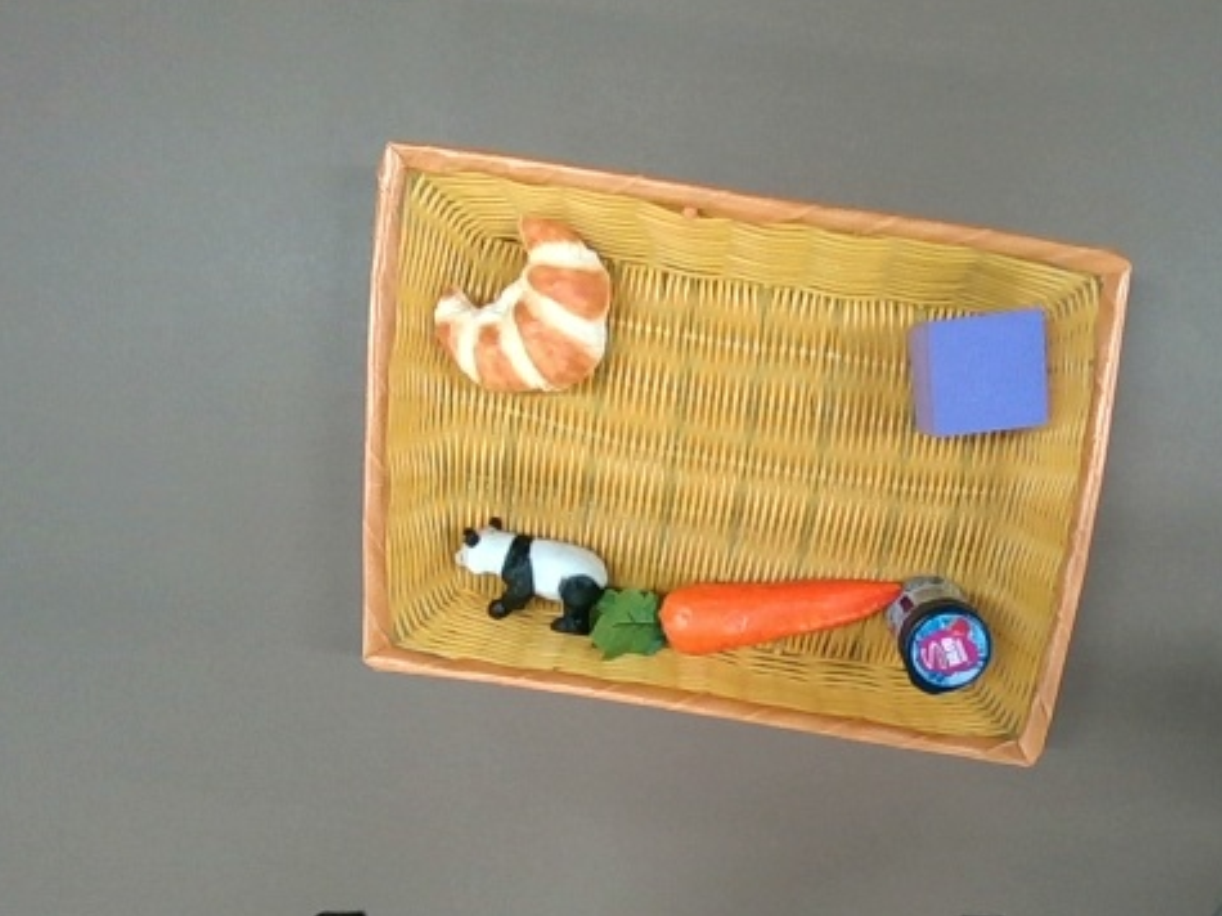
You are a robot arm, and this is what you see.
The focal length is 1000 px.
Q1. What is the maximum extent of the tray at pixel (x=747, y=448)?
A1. Roughly 15.6 in.

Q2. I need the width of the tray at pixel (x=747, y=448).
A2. Roughly 10.9 in.

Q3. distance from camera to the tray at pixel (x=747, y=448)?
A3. Roughly 23.6 in.

